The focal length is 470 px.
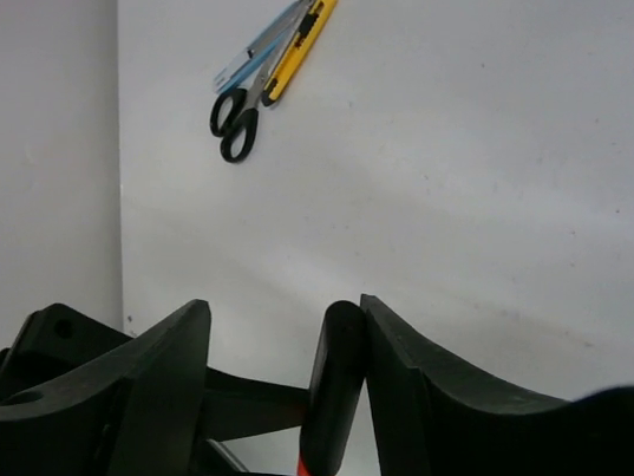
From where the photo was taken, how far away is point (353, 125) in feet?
1.049

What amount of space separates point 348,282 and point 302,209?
7.1 cm

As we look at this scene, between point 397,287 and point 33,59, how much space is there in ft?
1.918

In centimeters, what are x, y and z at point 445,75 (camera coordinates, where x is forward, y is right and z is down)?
(26.4, 7.2, -9.1)

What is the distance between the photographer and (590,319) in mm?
220

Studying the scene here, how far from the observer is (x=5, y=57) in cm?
58.1

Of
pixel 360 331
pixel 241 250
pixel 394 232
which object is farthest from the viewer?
pixel 241 250

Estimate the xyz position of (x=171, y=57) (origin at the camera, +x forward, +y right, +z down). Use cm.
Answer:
(51.0, -16.0, -19.9)

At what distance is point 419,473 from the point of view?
79mm

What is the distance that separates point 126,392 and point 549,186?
8.47 inches

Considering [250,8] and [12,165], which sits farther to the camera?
[12,165]

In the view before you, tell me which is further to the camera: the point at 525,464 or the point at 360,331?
the point at 360,331

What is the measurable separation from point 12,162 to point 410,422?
687 mm

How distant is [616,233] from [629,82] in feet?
0.211

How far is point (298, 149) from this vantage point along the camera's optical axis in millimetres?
366

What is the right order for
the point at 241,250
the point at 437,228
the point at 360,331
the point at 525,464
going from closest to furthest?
the point at 525,464 < the point at 360,331 < the point at 437,228 < the point at 241,250

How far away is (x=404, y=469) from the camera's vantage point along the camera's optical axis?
91mm

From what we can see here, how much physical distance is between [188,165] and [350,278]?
25.9 cm

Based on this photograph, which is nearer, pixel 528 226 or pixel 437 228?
pixel 528 226

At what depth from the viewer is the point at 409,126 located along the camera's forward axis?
0.941 feet

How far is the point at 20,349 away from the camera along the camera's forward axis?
0.549 feet

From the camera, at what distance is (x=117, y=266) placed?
28.68 inches

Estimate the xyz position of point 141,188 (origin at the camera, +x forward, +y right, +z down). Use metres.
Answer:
(0.609, -0.233, -0.065)
